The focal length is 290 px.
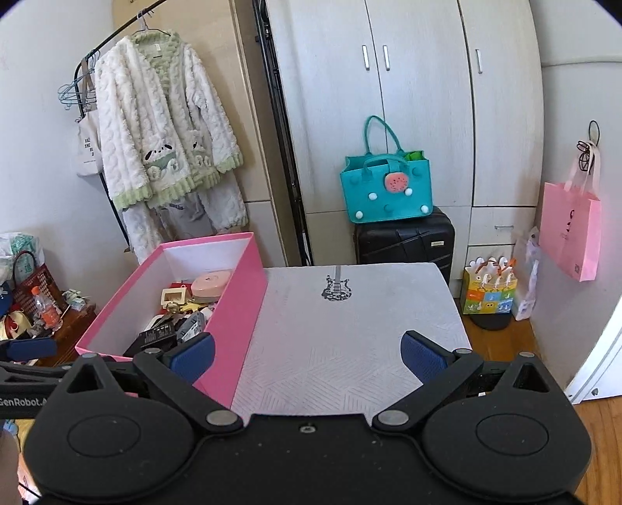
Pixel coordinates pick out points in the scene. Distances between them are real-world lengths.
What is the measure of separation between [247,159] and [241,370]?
41.96 inches

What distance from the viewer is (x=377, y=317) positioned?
437mm

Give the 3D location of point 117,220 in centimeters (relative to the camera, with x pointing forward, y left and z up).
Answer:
(131.0, 102.6, 26.6)

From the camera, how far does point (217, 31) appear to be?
34.80 inches

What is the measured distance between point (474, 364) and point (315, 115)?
1076mm

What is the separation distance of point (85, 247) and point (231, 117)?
37.79 inches

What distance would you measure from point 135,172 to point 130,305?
531 millimetres

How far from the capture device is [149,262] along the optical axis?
1.610ft

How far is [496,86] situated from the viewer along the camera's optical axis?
0.756 meters

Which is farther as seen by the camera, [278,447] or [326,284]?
[326,284]

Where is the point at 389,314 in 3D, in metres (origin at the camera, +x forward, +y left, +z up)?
(0.437, -0.129, -0.069)

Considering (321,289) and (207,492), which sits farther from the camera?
(321,289)

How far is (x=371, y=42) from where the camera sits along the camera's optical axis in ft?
2.540

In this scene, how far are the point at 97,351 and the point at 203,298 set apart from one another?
209mm

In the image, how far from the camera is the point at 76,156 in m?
0.996

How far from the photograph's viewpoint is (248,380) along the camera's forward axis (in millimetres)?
368

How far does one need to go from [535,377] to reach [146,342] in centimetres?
47.1

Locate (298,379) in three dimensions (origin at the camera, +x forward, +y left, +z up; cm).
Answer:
(36.1, 1.1, -14.4)

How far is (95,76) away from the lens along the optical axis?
23.09 inches

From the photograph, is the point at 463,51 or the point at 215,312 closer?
the point at 215,312

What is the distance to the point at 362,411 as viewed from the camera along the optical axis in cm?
30.5

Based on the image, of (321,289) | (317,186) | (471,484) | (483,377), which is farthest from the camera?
(317,186)

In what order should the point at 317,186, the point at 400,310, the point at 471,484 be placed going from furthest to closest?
the point at 317,186, the point at 400,310, the point at 471,484
